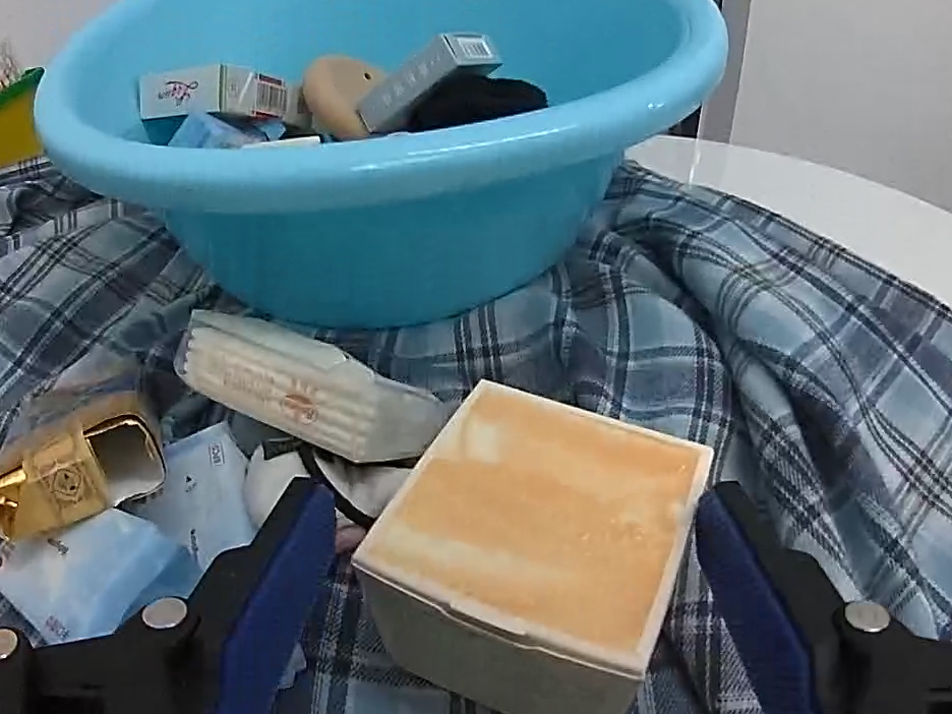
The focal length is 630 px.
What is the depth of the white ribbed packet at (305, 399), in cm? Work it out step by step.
True size ≈ 2.8 cm
Opposite edges: (290, 435), (330, 345)
Size in pixels = √((330 − 290)² + (435 − 345)²) = 98 px
Distance = focal length × true size ÷ size in pixels = 630 × 2.8 ÷ 98 = 18.0 cm
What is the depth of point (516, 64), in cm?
36.4
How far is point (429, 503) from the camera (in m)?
0.12
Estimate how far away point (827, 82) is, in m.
1.34
